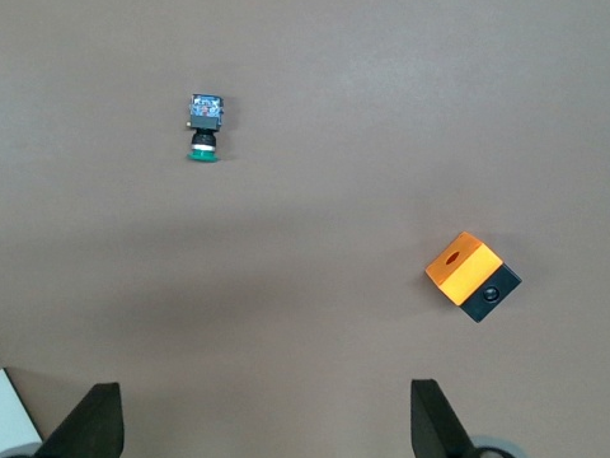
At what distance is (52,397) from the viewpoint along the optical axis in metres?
0.69

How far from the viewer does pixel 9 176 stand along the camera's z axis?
62.7cm

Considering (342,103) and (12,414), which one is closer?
(342,103)

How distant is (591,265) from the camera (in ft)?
2.07

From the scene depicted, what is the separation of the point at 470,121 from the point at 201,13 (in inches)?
13.89

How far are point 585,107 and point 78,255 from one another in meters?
0.67

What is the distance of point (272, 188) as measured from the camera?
622 millimetres

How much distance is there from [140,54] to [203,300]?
1.060 ft

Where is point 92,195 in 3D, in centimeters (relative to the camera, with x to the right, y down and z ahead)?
(-27.5, -4.4, 62.9)

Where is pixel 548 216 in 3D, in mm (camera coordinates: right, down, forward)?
(306, -15, 620)

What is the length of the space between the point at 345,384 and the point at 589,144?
17.21 inches

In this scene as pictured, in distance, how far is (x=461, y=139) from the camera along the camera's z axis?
60.3 cm

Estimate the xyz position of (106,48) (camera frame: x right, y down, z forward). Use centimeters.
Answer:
(-24.5, -22.2, 59.2)

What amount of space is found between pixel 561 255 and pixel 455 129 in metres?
0.21

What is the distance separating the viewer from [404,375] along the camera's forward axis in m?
0.67

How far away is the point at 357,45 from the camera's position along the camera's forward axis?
1.917 ft

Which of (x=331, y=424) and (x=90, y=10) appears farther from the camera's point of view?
(x=331, y=424)

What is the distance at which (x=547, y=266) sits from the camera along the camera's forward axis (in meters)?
0.63

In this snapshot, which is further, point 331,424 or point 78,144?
point 331,424

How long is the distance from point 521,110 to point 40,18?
60.1 cm

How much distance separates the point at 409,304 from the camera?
647 mm
